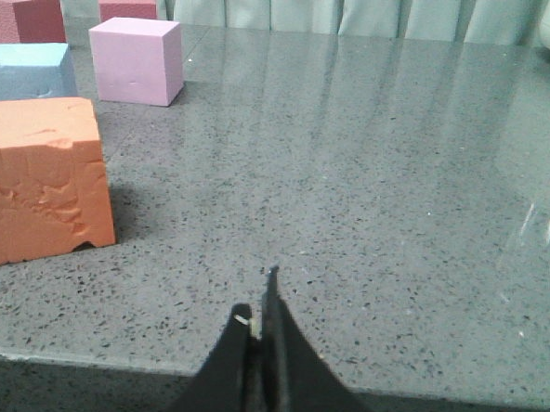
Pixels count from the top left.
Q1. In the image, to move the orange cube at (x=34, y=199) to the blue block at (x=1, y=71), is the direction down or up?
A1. up

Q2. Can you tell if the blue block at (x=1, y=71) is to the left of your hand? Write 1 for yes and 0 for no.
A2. 1

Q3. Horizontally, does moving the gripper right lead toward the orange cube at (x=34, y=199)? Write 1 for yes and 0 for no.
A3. 0

